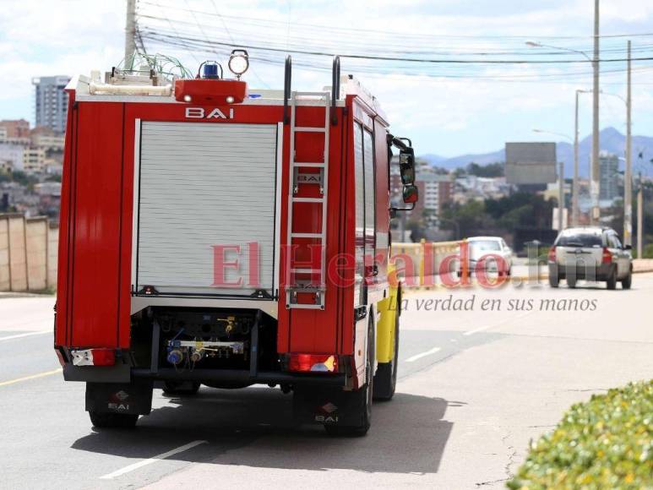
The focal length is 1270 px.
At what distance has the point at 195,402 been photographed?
13.2 metres

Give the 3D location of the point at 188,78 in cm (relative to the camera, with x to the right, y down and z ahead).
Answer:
(-109, -131, 1006)

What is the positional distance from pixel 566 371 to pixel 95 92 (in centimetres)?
869

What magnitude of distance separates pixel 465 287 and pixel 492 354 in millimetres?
19126

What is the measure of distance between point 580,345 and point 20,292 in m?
18.0

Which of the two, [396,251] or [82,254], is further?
[396,251]

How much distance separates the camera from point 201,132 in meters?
10.1

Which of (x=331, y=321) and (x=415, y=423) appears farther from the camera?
(x=415, y=423)

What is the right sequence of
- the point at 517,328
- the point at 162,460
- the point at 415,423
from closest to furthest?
the point at 162,460
the point at 415,423
the point at 517,328

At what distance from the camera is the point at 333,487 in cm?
872

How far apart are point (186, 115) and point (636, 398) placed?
14.1ft

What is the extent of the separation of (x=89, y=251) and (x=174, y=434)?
1961mm

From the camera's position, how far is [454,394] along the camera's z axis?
14.2 meters

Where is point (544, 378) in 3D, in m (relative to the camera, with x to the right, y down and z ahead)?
(2.72, 1.66, 15.83)

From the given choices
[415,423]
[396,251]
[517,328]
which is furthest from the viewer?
[396,251]

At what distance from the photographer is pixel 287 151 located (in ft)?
32.6

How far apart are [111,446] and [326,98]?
3.28 m

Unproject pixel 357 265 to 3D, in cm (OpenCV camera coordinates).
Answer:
(25, 17, 1018)

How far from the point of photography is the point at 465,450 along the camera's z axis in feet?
34.3

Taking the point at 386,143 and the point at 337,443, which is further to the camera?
the point at 386,143

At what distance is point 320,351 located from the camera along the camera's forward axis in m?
9.85

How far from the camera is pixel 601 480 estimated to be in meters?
5.20

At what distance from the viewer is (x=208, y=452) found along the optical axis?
10.1 metres
